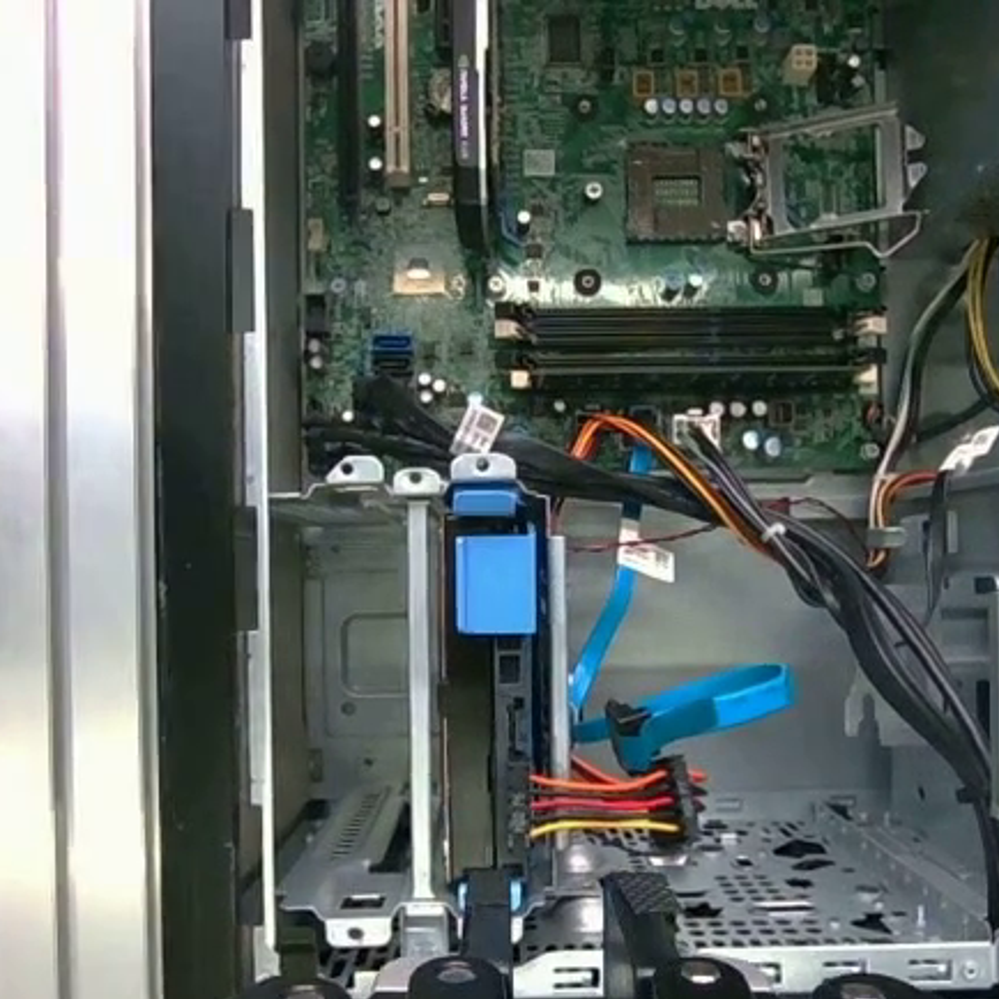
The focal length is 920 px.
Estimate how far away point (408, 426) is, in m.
0.333
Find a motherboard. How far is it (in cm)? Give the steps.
Pixel: (592, 206)
Edges: (308, 233), (895, 237)
Apparent span = √((895 − 308)² + (237 − 233)²) = 587 px
Actual span ≈ 24.2 cm
Distance from the camera = focal length × actual span / apparent span = 920 × 24.2 / 587 = 37.9 cm
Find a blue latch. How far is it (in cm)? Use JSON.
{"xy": [742, 696], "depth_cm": 21.6}
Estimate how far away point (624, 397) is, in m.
0.379
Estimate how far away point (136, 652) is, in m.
0.403
